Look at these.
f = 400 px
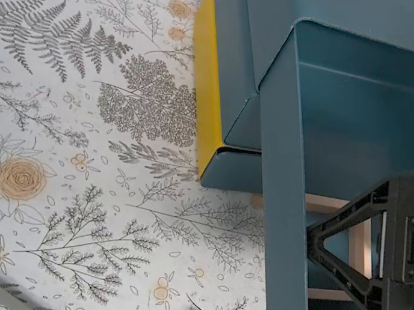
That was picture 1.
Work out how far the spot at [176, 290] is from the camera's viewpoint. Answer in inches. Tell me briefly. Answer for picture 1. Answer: Somewhere near 14.9 inches.
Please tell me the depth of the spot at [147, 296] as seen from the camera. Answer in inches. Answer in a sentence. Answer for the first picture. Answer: I'd estimate 14.6 inches.
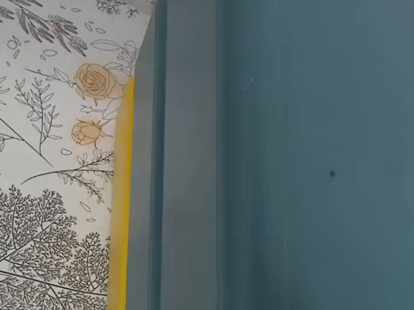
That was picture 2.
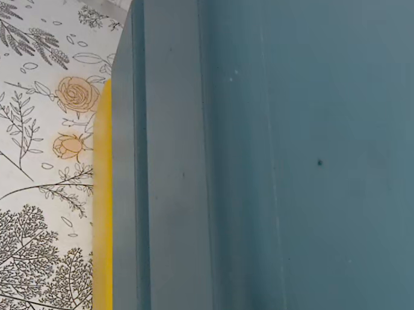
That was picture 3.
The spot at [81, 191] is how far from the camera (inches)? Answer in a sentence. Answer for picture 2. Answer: The depth is 11.8 inches.
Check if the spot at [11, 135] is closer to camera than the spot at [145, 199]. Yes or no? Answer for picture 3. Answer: no
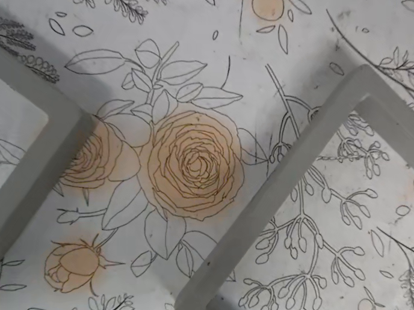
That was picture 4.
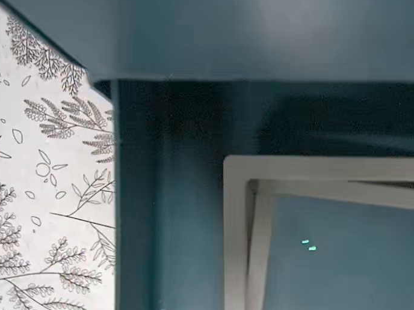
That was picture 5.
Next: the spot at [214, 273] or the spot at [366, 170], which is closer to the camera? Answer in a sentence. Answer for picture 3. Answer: The nearer one is the spot at [214, 273].
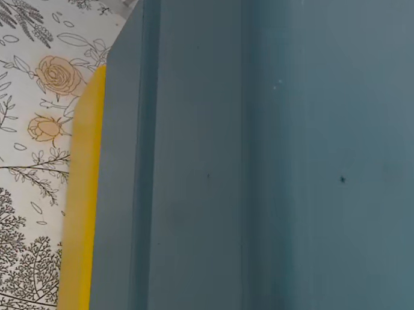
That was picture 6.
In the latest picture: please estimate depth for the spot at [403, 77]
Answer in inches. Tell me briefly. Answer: Looks like 6.0 inches.
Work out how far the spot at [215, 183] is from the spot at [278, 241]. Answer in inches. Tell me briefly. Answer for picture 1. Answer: Roughly 7.1 inches.
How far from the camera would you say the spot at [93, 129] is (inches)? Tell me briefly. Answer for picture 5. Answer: Around 10.3 inches.
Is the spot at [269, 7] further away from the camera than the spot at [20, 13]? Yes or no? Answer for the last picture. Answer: no
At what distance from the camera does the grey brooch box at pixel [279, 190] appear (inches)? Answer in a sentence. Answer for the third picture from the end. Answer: I'd say 5.7 inches.
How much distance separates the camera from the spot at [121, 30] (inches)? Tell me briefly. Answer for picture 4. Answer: Approximately 6.3 inches.
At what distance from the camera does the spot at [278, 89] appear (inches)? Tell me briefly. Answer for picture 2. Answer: Approximately 3.9 inches.
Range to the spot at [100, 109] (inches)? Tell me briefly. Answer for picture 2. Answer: 12.7 inches or so.
